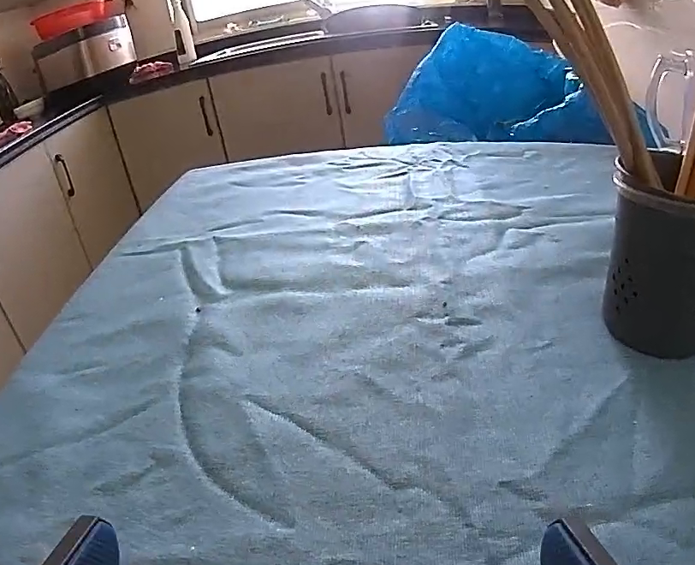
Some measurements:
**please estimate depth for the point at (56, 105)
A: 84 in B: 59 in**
B

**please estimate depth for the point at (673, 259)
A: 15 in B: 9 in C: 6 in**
B

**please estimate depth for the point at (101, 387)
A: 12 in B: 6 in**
A

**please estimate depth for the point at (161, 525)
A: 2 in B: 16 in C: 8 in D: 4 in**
C

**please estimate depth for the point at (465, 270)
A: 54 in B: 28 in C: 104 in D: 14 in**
D

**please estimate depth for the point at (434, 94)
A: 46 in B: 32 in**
B

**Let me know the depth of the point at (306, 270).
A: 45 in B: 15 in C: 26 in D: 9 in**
B

